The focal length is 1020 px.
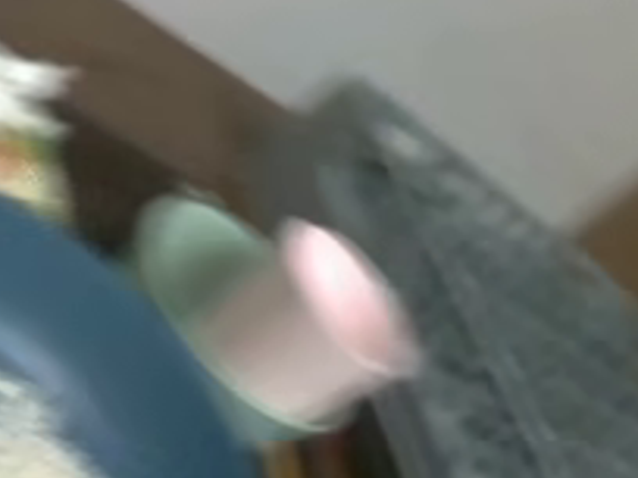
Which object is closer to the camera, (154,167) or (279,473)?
(279,473)

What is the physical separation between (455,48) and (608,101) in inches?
9.03

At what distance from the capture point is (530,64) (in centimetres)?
92.7

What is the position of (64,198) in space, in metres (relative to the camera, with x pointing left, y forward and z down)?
(0.119, 0.490, -0.020)

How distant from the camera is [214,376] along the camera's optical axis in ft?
1.401

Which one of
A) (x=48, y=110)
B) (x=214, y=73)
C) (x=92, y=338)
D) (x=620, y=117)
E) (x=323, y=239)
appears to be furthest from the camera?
(x=620, y=117)

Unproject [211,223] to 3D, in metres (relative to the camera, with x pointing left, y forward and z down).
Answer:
(0.050, 0.488, -0.008)

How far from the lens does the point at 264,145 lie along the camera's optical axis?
658mm

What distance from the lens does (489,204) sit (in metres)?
0.788

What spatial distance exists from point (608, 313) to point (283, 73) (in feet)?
1.257

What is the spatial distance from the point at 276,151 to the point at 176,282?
189 mm

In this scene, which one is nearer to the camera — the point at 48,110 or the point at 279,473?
the point at 279,473

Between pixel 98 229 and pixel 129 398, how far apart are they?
0.132 meters

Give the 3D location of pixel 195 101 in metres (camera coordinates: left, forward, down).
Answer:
(0.083, 0.697, -0.094)

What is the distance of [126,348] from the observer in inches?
15.11

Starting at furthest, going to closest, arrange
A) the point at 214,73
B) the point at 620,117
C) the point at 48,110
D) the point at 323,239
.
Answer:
the point at 620,117 > the point at 214,73 > the point at 48,110 > the point at 323,239

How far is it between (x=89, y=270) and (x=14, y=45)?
0.221 metres

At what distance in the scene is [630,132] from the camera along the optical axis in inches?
42.32

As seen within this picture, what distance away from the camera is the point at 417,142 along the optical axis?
2.385ft

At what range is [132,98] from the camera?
622 mm

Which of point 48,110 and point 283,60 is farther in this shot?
point 283,60

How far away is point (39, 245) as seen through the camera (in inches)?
14.47

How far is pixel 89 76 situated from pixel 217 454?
0.964ft
